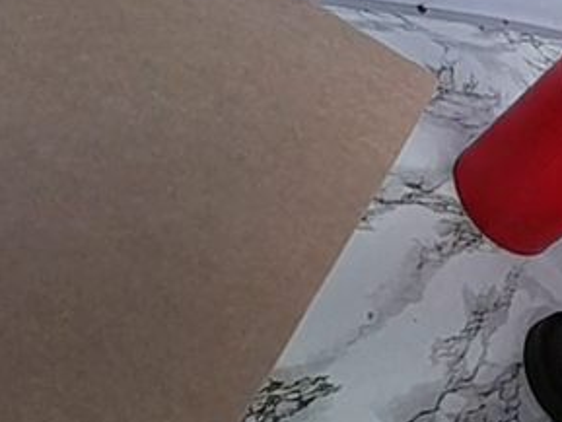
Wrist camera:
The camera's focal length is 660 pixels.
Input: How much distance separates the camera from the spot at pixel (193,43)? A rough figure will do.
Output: 0.32 m.
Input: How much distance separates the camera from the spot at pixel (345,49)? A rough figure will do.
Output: 0.35 m.
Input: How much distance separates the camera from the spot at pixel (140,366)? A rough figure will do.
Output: 0.21 m.
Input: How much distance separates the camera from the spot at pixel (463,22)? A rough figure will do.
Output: 0.65 m.
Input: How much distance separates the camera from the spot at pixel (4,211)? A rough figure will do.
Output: 0.23 m.
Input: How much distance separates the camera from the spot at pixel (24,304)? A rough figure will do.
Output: 0.21 m.
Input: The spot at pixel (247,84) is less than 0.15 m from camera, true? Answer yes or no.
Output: No.
